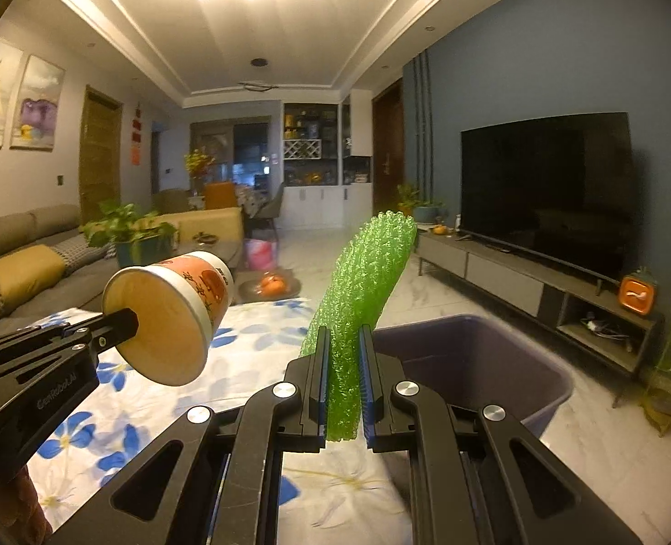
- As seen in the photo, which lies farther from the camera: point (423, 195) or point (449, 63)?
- That's point (423, 195).
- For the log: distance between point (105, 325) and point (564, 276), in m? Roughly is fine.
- I'd say 1.70 metres.
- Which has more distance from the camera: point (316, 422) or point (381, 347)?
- Point (381, 347) is more distant.
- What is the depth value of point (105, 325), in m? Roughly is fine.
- Approximately 0.10 metres.
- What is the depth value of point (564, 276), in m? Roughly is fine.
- It's about 1.15 metres away.
